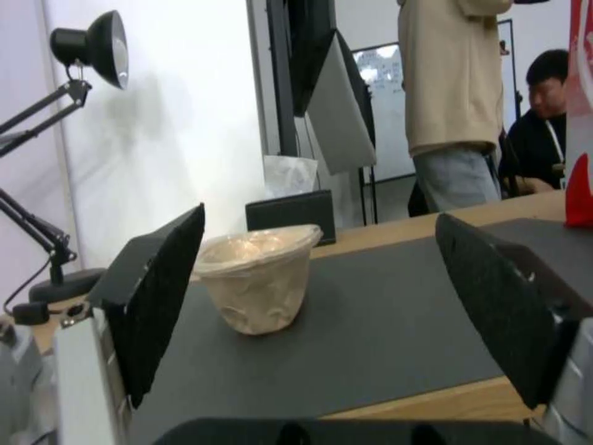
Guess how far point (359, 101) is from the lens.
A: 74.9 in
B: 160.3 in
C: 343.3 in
A
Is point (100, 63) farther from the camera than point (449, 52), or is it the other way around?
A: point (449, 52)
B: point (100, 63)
A
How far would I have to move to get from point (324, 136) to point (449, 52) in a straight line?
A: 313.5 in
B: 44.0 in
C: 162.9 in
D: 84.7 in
B
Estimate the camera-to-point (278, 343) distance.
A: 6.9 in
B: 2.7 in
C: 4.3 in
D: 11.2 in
D
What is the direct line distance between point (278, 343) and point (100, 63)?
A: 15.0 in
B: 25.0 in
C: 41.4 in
B
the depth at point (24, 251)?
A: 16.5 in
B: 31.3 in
B
